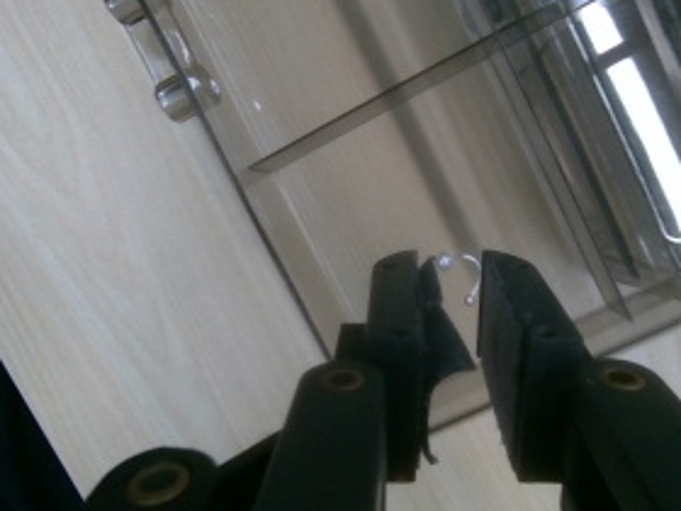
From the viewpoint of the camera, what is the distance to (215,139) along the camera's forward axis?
0.698 ft

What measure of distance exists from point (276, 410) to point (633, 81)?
0.630ft

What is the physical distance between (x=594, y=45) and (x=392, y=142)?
0.280 ft

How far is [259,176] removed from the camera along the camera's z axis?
0.695ft

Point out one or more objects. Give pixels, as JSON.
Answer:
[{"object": "small clear hook", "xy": [463, 268]}]

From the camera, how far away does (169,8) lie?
0.688 ft

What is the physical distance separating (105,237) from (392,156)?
4.67 inches

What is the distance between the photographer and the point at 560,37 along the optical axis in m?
0.192

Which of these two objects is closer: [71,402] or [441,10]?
[441,10]

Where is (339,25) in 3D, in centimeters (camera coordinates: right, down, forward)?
(0.0, -8.7, 20.2)

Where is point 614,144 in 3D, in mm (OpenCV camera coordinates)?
(106, -43, 194)

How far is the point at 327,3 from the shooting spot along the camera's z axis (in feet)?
0.663

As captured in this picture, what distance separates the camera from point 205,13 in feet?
0.683

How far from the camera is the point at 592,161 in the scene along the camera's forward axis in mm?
195

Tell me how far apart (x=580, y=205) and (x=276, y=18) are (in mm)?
138

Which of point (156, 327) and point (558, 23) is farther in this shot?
point (156, 327)

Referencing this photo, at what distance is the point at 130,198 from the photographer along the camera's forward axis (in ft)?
0.718
